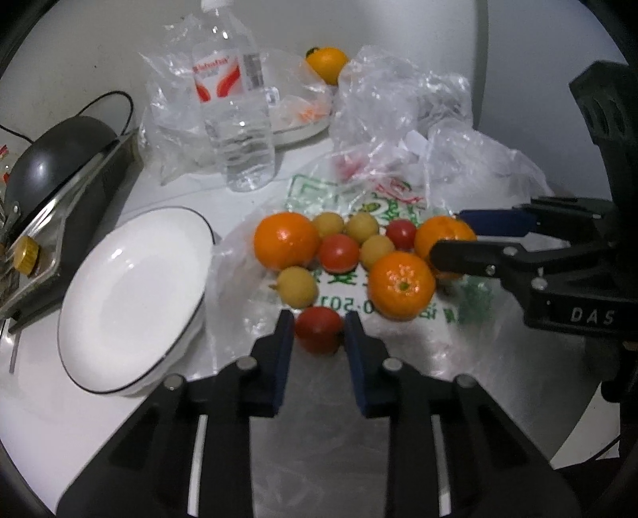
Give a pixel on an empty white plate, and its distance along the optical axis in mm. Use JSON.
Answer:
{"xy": [132, 303], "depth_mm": 160}

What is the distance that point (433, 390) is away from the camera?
66mm

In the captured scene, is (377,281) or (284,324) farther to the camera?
(377,281)

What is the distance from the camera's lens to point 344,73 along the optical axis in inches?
7.43

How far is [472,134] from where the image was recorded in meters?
0.18

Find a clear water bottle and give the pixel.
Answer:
(235, 112)

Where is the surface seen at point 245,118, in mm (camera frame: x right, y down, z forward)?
(-69, -134, 200)

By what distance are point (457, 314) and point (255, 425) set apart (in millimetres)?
143

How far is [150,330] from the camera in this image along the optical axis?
0.14 meters

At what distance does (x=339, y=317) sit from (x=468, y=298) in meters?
0.10

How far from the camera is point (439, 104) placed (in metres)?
0.18

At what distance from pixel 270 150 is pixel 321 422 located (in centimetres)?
25.3

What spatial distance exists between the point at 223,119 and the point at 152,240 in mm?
135

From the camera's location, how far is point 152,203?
274 millimetres

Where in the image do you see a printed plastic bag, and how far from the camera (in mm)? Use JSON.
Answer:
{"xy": [351, 279], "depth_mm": 170}

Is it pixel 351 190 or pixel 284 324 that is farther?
pixel 351 190

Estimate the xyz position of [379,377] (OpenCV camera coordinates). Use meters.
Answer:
(0.021, 0.041, 0.073)

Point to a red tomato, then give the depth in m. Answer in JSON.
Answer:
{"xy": [319, 329], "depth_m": 0.117}

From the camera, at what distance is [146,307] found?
157mm

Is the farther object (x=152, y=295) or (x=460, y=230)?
(x=152, y=295)

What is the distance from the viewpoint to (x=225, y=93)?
172mm
